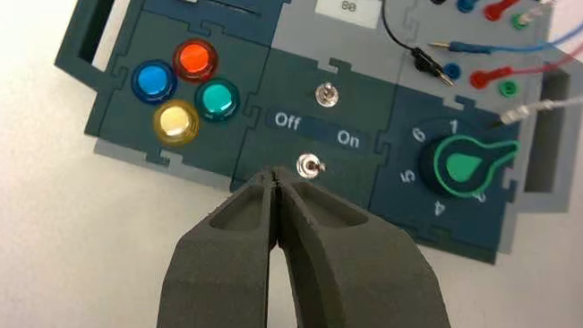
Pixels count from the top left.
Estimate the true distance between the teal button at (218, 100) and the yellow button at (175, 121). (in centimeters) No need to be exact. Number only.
3

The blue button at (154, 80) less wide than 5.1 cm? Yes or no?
yes

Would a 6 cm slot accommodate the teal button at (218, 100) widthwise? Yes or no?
yes

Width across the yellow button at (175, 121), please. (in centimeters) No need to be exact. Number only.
3

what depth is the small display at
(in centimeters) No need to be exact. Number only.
30

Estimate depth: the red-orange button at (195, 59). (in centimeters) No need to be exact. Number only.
28

